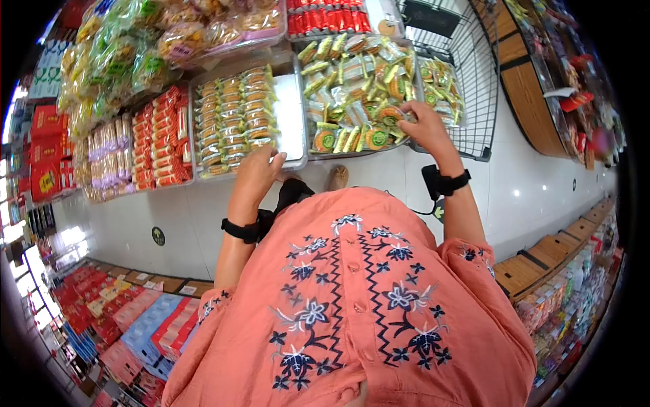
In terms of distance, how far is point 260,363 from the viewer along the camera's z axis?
0.126 metres

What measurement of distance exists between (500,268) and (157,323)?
2800 millimetres

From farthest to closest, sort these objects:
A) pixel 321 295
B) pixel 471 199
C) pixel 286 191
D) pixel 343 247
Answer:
pixel 286 191
pixel 471 199
pixel 343 247
pixel 321 295

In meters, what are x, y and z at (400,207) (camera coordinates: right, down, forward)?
(0.160, 0.011, 0.359)

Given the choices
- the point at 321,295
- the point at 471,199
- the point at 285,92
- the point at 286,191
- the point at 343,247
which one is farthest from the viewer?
the point at 286,191

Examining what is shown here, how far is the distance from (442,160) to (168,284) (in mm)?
2001

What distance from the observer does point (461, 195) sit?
0.974ft

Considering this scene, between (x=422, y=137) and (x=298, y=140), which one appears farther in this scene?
(x=298, y=140)

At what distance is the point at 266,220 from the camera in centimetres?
40.3

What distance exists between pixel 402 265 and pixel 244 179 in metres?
0.298

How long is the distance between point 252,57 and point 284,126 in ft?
0.726

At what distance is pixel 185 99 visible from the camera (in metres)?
0.436

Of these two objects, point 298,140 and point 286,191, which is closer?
point 298,140

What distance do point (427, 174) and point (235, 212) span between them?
1.229 ft

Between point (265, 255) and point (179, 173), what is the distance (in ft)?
1.325

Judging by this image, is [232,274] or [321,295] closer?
[321,295]

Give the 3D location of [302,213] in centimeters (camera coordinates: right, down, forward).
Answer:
(-1.6, 1.8, 32.5)

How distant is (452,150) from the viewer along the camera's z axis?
0.304 meters

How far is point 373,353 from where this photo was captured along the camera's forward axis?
4.41 inches

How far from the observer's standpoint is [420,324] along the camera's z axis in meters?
0.129

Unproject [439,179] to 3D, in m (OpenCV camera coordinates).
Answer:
(0.240, -0.042, 0.343)

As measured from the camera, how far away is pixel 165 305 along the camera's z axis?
3.682 ft

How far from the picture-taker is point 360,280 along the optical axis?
0.596 feet
